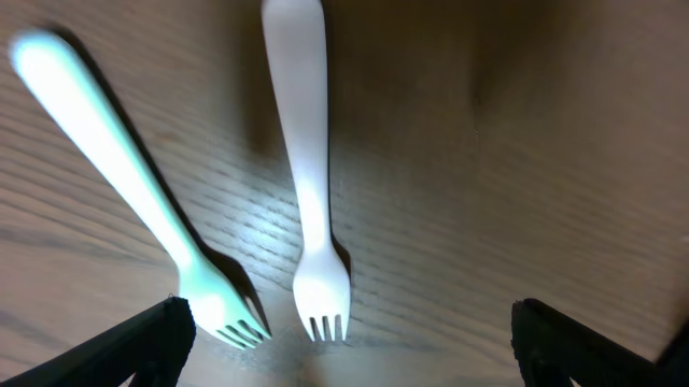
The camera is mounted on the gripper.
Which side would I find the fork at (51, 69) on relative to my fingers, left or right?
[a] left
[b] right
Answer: a
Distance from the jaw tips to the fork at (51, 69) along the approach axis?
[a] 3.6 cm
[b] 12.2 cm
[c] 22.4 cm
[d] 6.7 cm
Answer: d
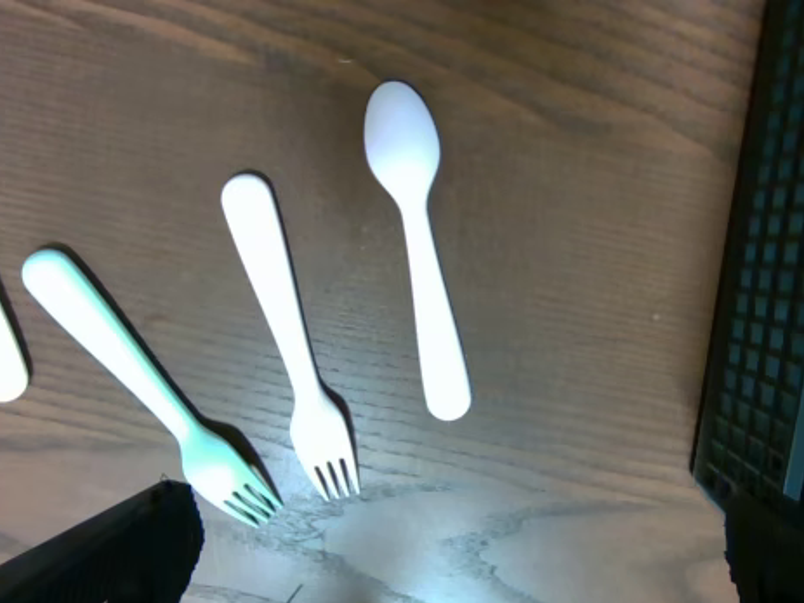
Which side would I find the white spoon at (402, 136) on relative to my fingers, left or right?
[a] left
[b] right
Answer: a
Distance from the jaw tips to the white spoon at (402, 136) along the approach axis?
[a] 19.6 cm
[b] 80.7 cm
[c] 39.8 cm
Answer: a
